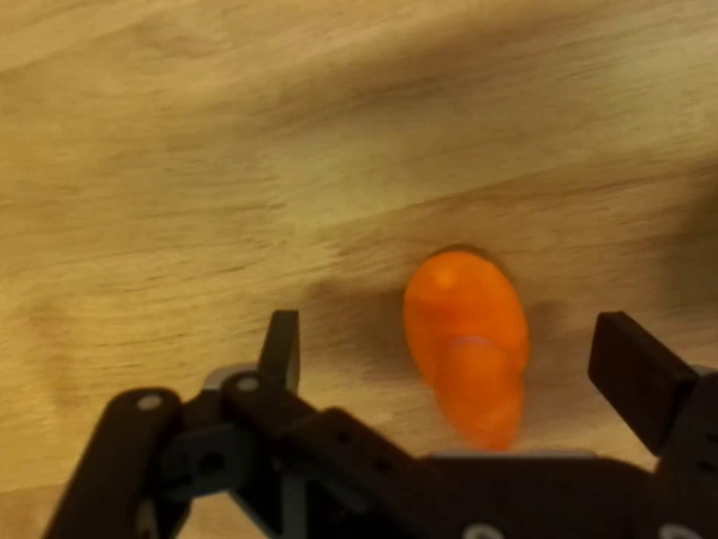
- Estimate the real-world distance between the surface at x=412, y=142 and the surface at x=80, y=477. Tell me briefly.
- Roughly 126 mm.
- Estimate the real-world distance between the surface at x=440, y=385 and the surface at x=711, y=421. Tell me briefly.
- Roughly 72 mm.
- Estimate the real-world distance between the surface at x=109, y=97 and the surface at x=669, y=473. Tell me briefly.
- Roughly 178 mm.
- Tell me the distance from the viewpoint to the surface at x=412, y=142. Answer in a sentence.
- It's 170 mm away.
